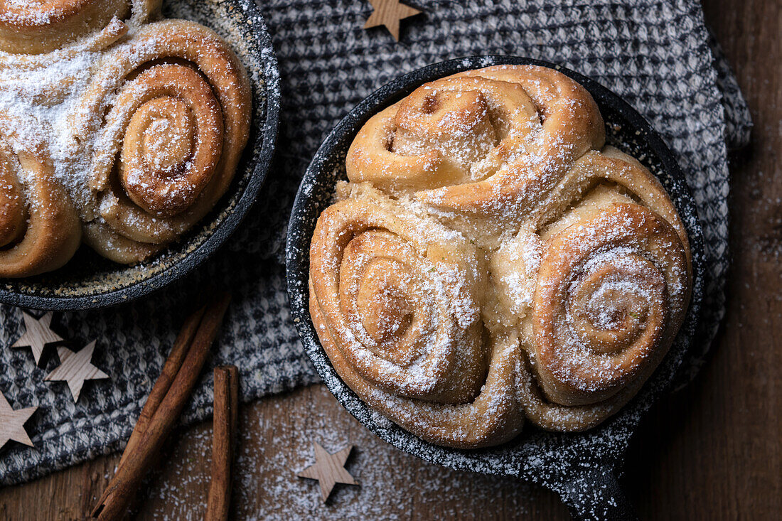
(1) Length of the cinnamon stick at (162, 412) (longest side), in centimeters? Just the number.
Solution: 10.5
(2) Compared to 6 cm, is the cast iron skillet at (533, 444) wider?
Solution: yes
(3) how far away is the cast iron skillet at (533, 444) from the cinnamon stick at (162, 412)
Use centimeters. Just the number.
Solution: 15.2
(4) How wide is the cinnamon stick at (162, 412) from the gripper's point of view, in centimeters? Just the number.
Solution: 1.4
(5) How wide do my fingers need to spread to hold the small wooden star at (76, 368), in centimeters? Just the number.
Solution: 2.4
